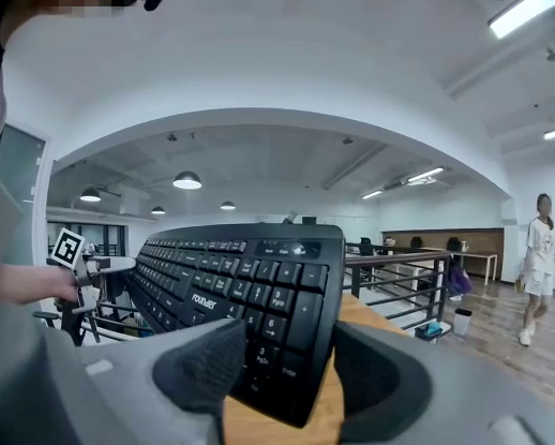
Along the camera's viewing axis, the spot at column 184, row 127 is 1.33 metres out.
The 3D distance between the spot at column 286, row 116 and the spot at column 239, row 163 comes to 4.10 metres.
Looking through the camera, the spot at column 325, row 121 is about 1.32 metres away.
Of the spot at column 169, row 161 and the spot at column 270, row 94, the one in front from the camera's view is the spot at column 270, row 94.
The spot at column 184, row 127 and the spot at column 325, row 121 sit about 1.28 metres from each other.
As the crow flies, the spot at column 391, row 171 to the spot at column 169, row 161 is 7.14 metres.
The spot at column 391, row 171 is at a depth of 4.76 metres.
